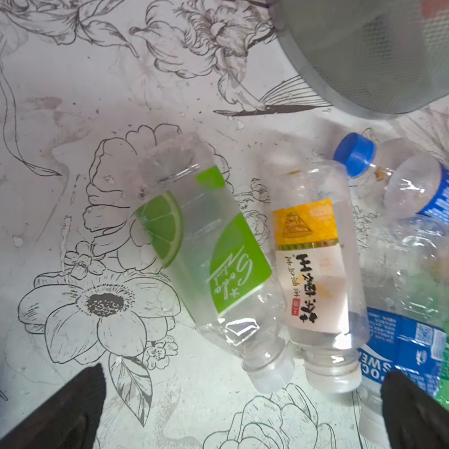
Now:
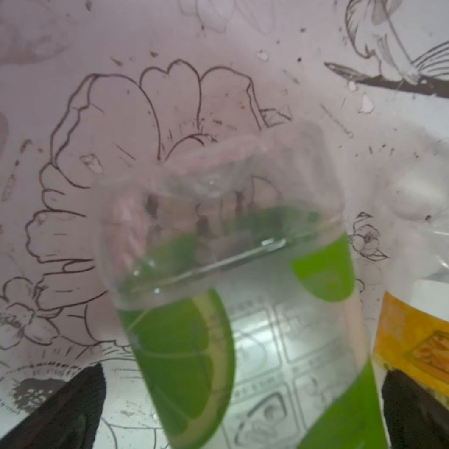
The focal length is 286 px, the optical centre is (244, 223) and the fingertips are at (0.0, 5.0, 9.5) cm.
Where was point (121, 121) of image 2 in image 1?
[120, 157]
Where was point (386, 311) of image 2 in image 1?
[273, 220]
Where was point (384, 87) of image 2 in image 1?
[247, 115]
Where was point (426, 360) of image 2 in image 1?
[288, 231]
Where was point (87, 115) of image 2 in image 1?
[104, 158]
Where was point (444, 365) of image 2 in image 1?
[294, 228]
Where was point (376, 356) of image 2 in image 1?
[274, 245]
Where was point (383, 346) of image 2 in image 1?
[276, 237]
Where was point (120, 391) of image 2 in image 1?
[142, 296]
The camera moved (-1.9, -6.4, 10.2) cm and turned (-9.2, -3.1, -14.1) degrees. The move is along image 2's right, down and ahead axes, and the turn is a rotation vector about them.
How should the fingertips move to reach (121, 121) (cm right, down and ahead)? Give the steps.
Match in image 1: (120, 157)
Lens distortion: small
With the camera's turn undone = (120, 157) rotated by (9.2, 3.1, 14.1) degrees = (157, 81)
Parallax in y = 81 - 121 = -40 px
Pixels from centre = 81 - 223 = -142 px
Depth = (focal length × move down - pixels from centre × move ahead) / parallax = (286 × (-6.4) - (-142) × 10.2) / (-40) = (-1830.4 - (-1448.4)) / (-40) = -382 / (-40) = 9.6 cm
Right of the camera ≈ -4.1 cm
Down from the camera ≈ -3.2 cm
Offset = (right, down, depth) - fingertips = (-4.1, -3.2, 9.6) - (0.0, 5.0, 9.5) = (-4.1, -8.2, 0.1) cm
Would closing now pinch that exact spot? no
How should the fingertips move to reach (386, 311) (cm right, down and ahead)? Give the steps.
Match in image 1: (273, 220)
Lens distortion: small
With the camera's turn undone = (273, 220) rotated by (9.2, 3.1, 14.1) degrees = (295, 183)
Parallax in y = 183 - 311 = -128 px
Pixels from centre = 183 - 223 = -40 px
Depth = (focal length × move down - pixels from centre × move ahead) / parallax = (286 × (-6.4) - (-40) × 10.2) / (-128) = (-1830.4 - (-408)) / (-128) = -1422.4 / (-128) = 11.1 cm
Right of the camera ≈ 5.5 cm
Down from the camera ≈ 3.2 cm
Offset = (right, down, depth) - fingertips = (5.5, 3.2, 11.1) - (0.0, 5.0, 9.5) = (5.5, -1.8, 1.6) cm
Would closing now pinch that exact spot? no
